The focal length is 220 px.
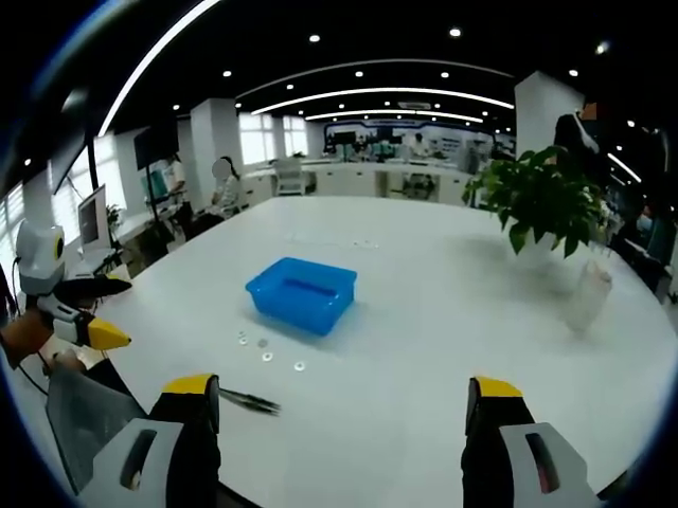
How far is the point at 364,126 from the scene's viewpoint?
4790 mm

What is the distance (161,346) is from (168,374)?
7.9 cm

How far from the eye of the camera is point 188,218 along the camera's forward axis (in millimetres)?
1942

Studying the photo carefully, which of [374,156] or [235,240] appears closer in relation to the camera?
[235,240]

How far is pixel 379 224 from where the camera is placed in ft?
2.41

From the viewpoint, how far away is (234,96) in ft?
9.85

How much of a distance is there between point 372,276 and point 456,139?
5395mm

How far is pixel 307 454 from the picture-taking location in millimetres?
179

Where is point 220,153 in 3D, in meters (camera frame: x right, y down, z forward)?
(-2.222, -2.189, 3.279)

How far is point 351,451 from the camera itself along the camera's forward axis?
7.17 inches

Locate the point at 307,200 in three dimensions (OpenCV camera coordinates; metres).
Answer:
(-0.171, -0.366, 1.091)

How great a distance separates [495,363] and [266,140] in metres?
6.24

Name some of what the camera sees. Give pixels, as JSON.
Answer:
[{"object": "clear cup", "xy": [589, 297]}]

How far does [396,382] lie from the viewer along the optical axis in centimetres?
25.5

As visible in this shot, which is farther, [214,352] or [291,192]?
[291,192]

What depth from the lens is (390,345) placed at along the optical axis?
12.22 inches

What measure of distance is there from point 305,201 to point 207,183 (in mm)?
3696

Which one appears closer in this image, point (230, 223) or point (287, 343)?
point (287, 343)
